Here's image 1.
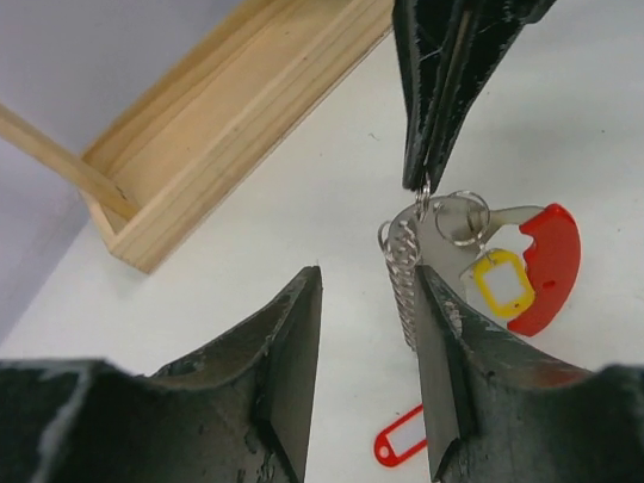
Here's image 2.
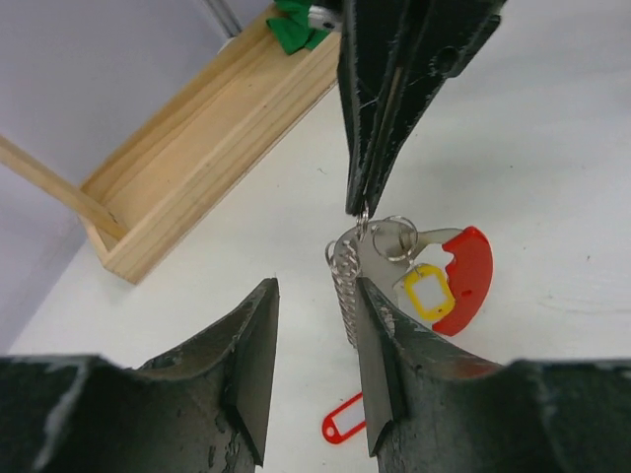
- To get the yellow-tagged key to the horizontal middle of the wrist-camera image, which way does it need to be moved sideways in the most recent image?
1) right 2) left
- 2
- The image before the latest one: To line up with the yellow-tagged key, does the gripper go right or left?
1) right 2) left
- 1
